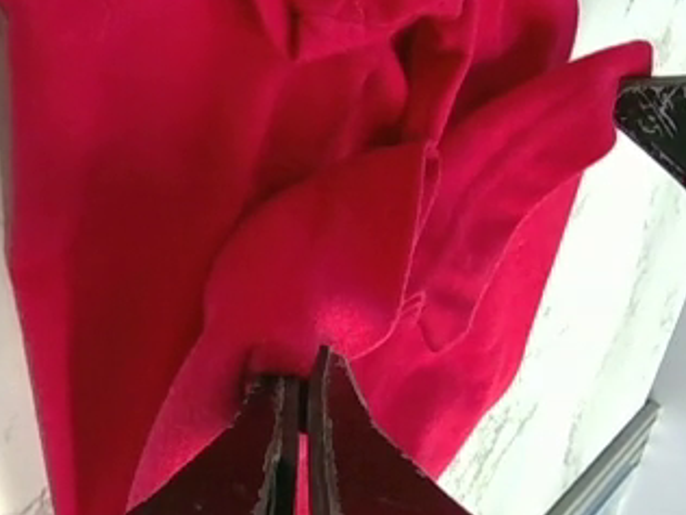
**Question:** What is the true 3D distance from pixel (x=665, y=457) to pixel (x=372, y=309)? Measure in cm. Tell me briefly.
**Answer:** Between pixel (x=665, y=457) and pixel (x=372, y=309), the distance is 80.1 cm.

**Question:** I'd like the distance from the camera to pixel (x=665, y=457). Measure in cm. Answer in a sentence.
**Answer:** From where the picture was taken, pixel (x=665, y=457) is about 86.8 cm away.

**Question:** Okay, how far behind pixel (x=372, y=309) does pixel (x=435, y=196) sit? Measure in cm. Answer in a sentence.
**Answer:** Relative to the camera, pixel (x=435, y=196) is deeper than pixel (x=372, y=309) by 6.8 cm.

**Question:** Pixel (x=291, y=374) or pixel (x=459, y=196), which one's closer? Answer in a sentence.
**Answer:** Weighing pixel (x=459, y=196) against pixel (x=291, y=374) for camera distance, the nearer is pixel (x=291, y=374).

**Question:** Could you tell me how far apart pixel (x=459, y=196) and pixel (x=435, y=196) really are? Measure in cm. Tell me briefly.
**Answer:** The distance separating pixel (x=459, y=196) and pixel (x=435, y=196) is roughly 0.9 cm.

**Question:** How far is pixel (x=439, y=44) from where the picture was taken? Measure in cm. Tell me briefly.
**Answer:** The camera depth at pixel (x=439, y=44) is 20.9 cm.

